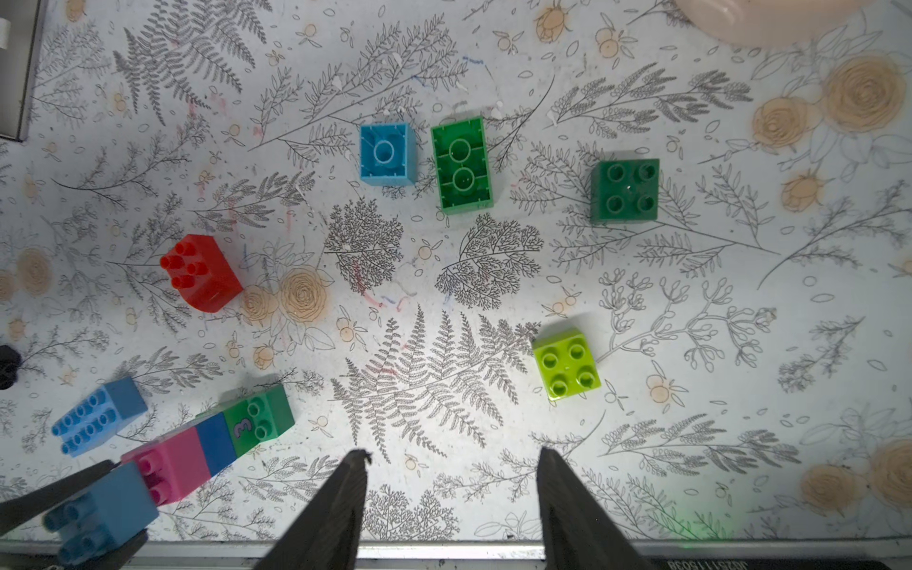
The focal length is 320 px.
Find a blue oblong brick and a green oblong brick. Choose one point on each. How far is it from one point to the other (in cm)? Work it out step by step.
Blue oblong brick: pixel (97, 417), depth ~ 25.6 cm
Green oblong brick: pixel (461, 166), depth ~ 19.6 cm
Offset across the image ~ 33.5 cm
Depth offset = 25.6 - 19.6 = 6.0 cm
Straight-line distance = sqrt(offset across the image**2 + depth offset**2) = sqrt(33.5**2 + 6.0**2) = 34.0 cm
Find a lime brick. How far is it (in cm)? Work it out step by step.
Location: (566, 362)
Opposite edges: (540, 373), (591, 355)
Apparent size = sqrt((591 - 540)**2 + (373 - 355)**2) = 54 px
Actual size ~ 3.2 cm
Distance from the camera = focal length * actual size / apparent size = 320 * 3.2 / 54 = 19.0 cm
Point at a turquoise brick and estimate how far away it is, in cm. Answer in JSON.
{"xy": [388, 152], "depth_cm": 20.5}
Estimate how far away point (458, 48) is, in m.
0.21
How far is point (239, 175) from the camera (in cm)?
24.3
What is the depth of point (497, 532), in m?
0.23
